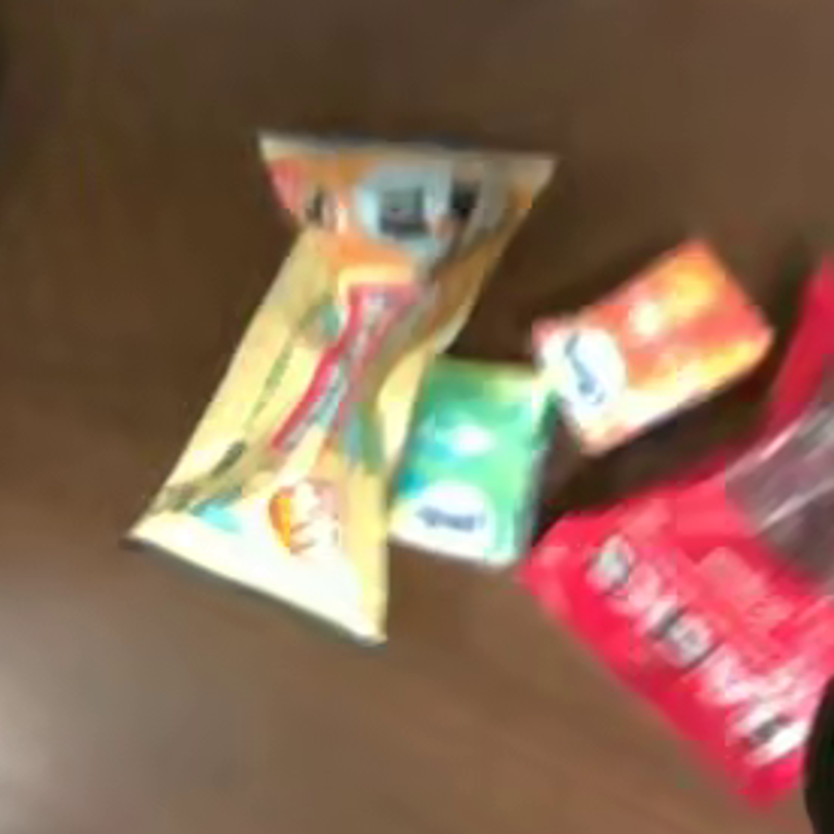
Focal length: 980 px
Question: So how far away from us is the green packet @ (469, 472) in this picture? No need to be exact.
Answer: ~15 inches

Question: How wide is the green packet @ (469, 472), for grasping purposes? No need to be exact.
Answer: ~2 inches

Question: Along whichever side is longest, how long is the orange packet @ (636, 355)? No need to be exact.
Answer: ~3 inches

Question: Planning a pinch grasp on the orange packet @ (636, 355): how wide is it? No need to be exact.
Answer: ~2 inches

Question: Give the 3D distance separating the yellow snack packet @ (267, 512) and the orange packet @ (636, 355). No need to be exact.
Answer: ~6 inches

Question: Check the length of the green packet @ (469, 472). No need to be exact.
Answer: ~3 inches

